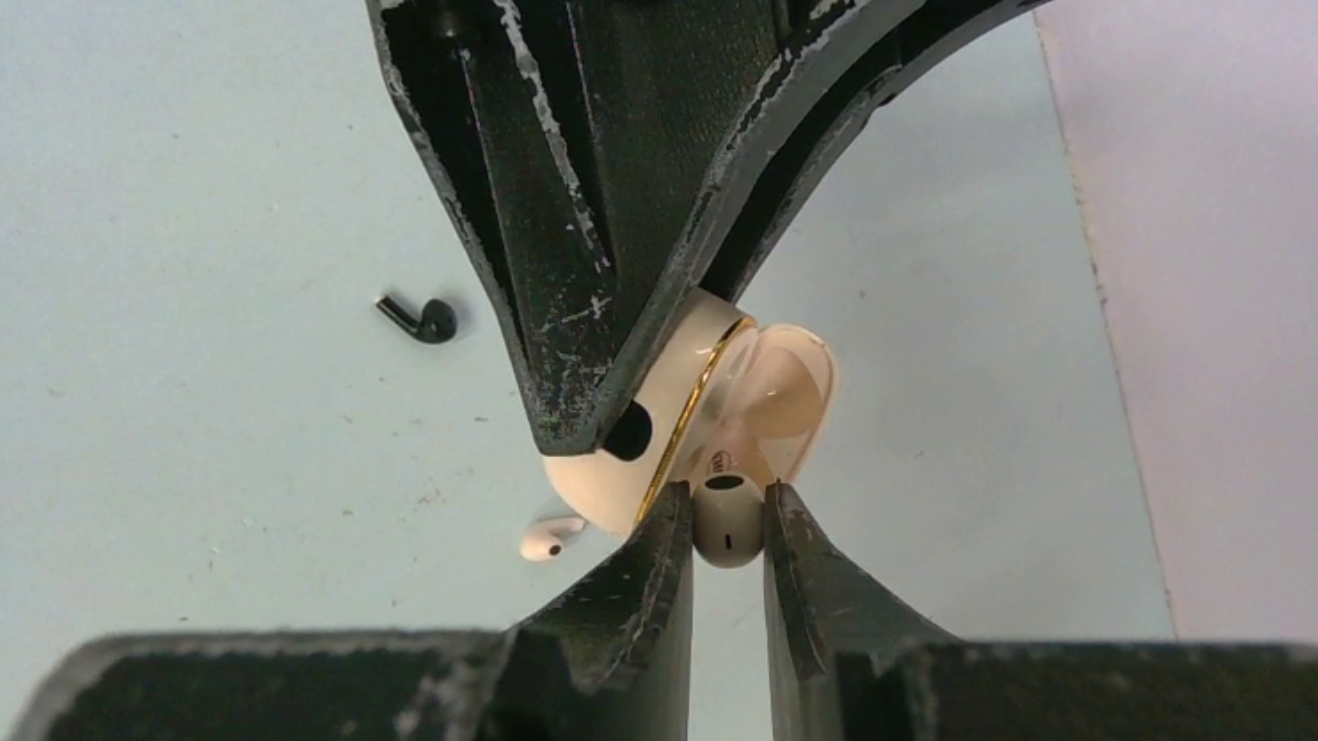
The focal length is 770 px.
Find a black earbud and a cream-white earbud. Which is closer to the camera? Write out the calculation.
Black earbud: pixel (430, 327), depth ≈ 30.4 cm
Cream-white earbud: pixel (551, 532), depth ≈ 33.5 cm
Compare the depths: 30.4 < 33.5
Closer to the camera: black earbud
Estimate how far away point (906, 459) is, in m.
0.465
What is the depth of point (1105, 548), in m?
0.581
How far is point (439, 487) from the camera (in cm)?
31.2
